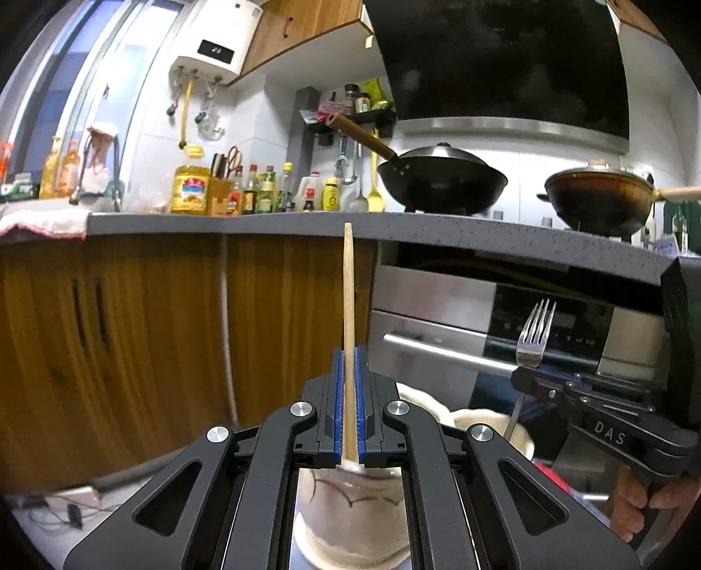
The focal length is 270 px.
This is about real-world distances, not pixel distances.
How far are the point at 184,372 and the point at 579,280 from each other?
956 millimetres

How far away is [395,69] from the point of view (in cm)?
72.6

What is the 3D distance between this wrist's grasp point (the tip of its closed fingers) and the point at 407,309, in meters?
0.311

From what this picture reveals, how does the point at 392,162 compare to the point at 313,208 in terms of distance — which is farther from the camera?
the point at 313,208

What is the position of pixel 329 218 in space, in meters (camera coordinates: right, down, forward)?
(-0.038, -0.124, 0.459)

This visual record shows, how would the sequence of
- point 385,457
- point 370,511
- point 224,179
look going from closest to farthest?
point 385,457
point 370,511
point 224,179

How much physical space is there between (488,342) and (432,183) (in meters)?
0.386

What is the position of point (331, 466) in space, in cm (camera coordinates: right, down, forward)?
(-0.6, 5.3, 6.8)

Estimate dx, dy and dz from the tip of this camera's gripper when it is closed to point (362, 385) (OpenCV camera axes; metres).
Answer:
(0.004, 0.000, -0.037)

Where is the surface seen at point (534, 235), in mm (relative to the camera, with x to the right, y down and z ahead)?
(234, -70, 282)

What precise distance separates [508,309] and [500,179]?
0.395 meters

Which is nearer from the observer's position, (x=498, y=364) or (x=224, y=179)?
(x=498, y=364)

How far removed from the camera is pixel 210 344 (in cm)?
71.2

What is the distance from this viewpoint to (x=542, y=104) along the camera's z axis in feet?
1.841

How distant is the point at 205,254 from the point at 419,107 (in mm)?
874

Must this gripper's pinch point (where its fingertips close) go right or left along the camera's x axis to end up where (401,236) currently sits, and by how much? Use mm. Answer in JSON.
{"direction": "right", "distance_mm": 75}

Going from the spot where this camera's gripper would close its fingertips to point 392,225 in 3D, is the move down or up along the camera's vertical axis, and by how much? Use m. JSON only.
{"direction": "up", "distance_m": 0.131}

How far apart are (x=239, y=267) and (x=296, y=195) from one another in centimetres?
54.8

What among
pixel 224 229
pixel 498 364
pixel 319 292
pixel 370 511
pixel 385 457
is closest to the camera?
pixel 385 457

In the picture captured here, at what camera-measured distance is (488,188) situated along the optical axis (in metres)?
0.566

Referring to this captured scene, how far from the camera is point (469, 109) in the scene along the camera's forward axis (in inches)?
28.25

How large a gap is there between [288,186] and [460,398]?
0.945 m

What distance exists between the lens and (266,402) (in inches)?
26.89

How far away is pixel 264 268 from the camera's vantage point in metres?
0.612

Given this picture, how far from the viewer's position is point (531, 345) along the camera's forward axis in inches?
6.38

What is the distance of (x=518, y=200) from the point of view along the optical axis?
0.753 metres

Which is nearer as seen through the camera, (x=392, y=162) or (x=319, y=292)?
(x=319, y=292)
